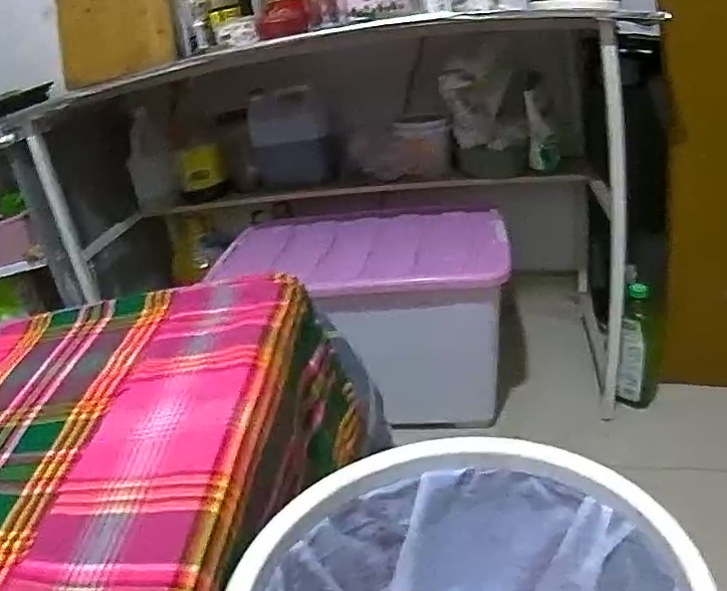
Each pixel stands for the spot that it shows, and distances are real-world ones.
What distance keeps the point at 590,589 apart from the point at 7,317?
1371 mm

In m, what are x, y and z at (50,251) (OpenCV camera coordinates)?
(-0.607, -0.113, 1.118)

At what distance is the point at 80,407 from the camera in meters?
0.40

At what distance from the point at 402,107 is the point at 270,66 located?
300 millimetres

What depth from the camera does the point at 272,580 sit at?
28.8 cm

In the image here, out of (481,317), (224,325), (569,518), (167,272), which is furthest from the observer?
(167,272)

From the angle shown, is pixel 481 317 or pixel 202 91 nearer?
pixel 481 317

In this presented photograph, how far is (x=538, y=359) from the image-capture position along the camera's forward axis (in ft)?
4.30

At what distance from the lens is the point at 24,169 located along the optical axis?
1.05 m

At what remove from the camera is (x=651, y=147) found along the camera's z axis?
1.06 meters

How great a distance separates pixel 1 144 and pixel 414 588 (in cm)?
107.5

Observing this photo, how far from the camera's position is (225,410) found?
37.2 centimetres

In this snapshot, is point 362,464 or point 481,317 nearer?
point 362,464

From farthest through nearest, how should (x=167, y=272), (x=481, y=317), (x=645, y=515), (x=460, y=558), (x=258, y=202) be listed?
1. (x=167, y=272)
2. (x=258, y=202)
3. (x=481, y=317)
4. (x=460, y=558)
5. (x=645, y=515)

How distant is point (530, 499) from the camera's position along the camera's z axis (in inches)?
13.43

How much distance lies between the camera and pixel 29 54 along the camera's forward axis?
4.582 feet

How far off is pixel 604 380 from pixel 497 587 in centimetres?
81.9

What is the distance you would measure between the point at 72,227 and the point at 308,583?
1.03m

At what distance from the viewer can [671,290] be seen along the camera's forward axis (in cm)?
107.8

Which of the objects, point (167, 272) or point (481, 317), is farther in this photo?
point (167, 272)

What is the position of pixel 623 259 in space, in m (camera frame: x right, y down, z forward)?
(0.426, -0.079, 0.961)

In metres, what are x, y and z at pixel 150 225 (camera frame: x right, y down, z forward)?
(-0.514, -0.188, 1.463)

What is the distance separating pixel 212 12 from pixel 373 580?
1264mm
